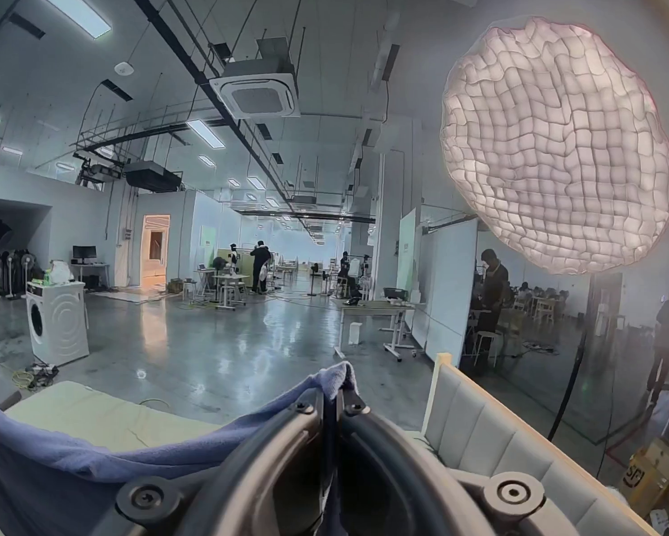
nearer to lens (the point at (256,214) / the point at (385,181)) = the point at (385,181)
greater camera distance (the point at (548,237), the point at (481,97)) = the point at (548,237)
the point at (296,59) z distance from camera = 13.0 ft
the point at (423,188) camera depth = 20.5 ft
the point at (517,217) observed depth = 2.5 ft
the point at (517,217)–the point at (256,214) distance = 23.8 ft
